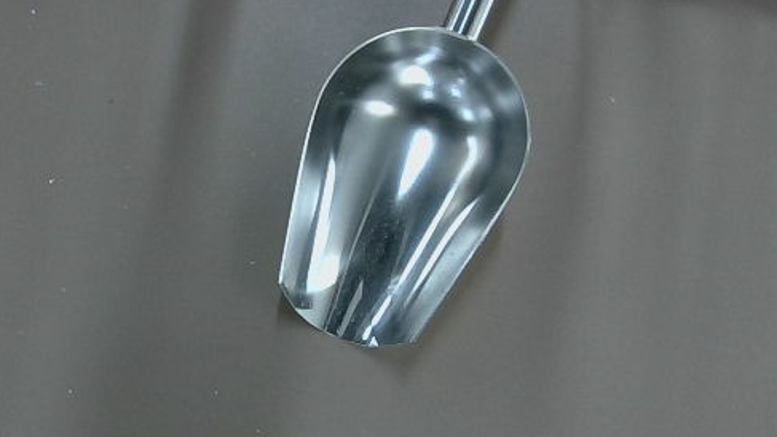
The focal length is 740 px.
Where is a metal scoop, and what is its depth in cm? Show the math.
Location: (418, 137)
Edges: (356, 47), (527, 143)
Span in the image = sqrt((527 - 356)**2 + (143 - 47)**2) = 196 px
Actual span ~ 8.8 cm
Depth = focal length * actual span / span in the image = 740 * 8.8 / 196 = 33.2 cm
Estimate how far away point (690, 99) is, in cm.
37.2
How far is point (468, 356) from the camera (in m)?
0.351
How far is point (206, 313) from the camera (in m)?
0.356
